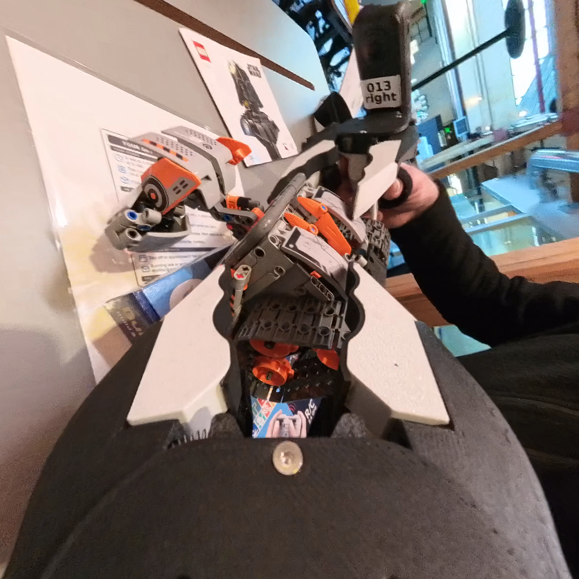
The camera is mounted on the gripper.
line length the spot at (436,173) to the spot at (499,51) (centimeters): 235
nearer the camera, the building booklet near (244,94) or the white printed sheet near (62,141): white printed sheet
distance from camera to the spot at (551,327) (centimeters): 34
nearer of the wooden ledge near (532,266) and the blue box near (156,294): blue box
camera-to-spot at (345,234) distance (centimeters): 18
viewer distance to the spot at (436,173) (centimeters): 447
measured depth of the spot at (436,346) (centimeters): 8
